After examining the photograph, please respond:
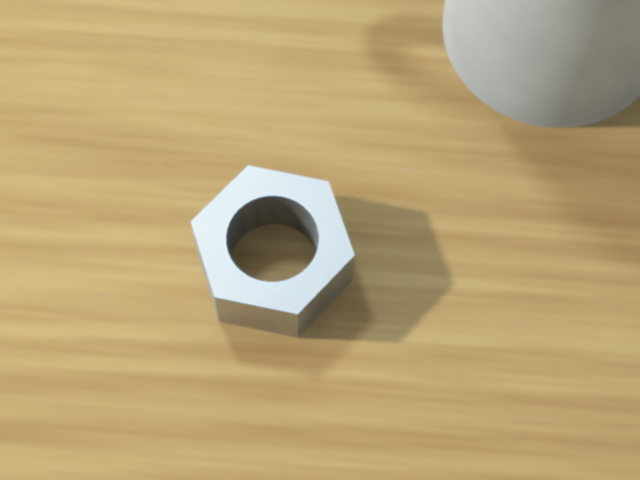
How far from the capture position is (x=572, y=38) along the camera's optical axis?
374 millimetres

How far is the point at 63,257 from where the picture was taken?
406 millimetres

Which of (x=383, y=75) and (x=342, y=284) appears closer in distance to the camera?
(x=342, y=284)

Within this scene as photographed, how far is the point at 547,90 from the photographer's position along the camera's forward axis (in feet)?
1.318

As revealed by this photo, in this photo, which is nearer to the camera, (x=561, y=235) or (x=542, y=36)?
(x=542, y=36)

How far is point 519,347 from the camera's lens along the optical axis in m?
0.397

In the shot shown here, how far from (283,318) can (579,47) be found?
105mm

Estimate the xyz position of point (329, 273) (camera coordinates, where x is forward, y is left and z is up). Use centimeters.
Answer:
(38.3, -0.2, -0.9)

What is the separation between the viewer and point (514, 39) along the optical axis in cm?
38.5

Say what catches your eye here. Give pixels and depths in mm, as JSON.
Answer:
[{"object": "nut", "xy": [272, 207], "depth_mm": 398}]

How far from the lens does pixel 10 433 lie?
38.7 centimetres

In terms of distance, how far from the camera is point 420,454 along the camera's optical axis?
386mm

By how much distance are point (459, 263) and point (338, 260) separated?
1.59 inches

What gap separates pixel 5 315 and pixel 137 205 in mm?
48

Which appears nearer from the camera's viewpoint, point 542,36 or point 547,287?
point 542,36

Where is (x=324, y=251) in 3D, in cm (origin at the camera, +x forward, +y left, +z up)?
(38.5, -0.1, -0.3)

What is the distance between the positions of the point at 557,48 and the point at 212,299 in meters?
0.114

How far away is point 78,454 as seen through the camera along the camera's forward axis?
1.263 feet
